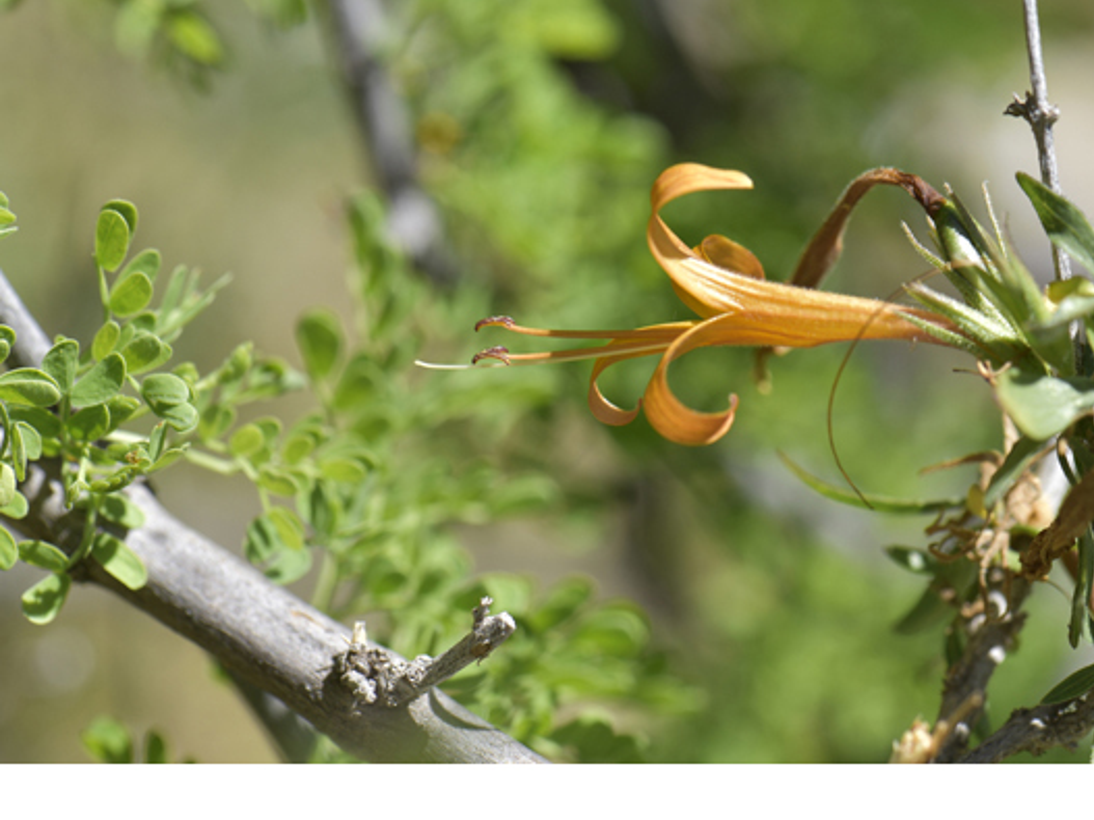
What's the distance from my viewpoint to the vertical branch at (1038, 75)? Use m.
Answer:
0.131
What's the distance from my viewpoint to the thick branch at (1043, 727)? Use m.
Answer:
0.128
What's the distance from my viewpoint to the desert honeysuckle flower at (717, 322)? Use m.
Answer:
0.126
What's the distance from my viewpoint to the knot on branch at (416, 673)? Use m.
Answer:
0.122
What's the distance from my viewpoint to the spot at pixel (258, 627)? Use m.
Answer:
0.131
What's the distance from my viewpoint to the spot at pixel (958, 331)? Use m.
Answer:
0.125
